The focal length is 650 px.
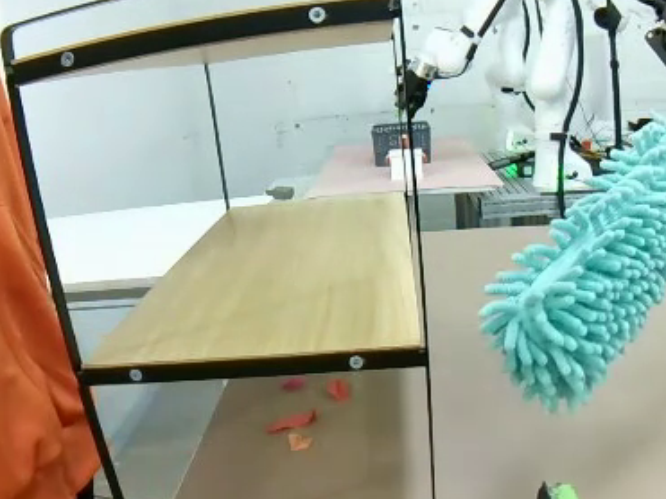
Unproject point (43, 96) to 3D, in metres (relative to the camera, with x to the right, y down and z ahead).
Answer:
(-0.931, -0.518, 1.938)

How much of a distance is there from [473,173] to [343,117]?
1.644m

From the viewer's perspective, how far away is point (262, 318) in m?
0.401

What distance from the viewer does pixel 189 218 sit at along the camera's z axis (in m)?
1.472

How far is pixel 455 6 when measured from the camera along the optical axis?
3.387 meters

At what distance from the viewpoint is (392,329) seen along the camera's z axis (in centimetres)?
36.3

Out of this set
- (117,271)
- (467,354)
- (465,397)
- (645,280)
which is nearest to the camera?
(645,280)

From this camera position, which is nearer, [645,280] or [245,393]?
[645,280]

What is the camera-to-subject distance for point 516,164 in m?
2.316

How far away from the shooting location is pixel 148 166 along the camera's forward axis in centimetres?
271.2

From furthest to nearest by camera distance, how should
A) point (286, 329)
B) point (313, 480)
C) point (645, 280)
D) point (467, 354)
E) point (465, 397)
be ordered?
1. point (467, 354)
2. point (465, 397)
3. point (313, 480)
4. point (645, 280)
5. point (286, 329)

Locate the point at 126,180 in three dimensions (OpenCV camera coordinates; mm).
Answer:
(-819, -287, 2500)

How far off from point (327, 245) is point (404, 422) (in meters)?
0.173

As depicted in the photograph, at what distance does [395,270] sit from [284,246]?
127 millimetres

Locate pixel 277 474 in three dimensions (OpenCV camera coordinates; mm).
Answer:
(-45, 182, 504)

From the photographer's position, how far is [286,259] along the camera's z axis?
1.689 feet

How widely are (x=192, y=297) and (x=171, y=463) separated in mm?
1766

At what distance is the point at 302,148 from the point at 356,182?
1.623 metres

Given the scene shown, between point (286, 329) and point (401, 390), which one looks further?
point (401, 390)

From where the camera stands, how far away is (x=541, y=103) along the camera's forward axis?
1990 millimetres

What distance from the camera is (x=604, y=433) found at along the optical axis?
50.8 cm

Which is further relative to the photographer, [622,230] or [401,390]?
[401,390]

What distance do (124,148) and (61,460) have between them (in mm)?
2111
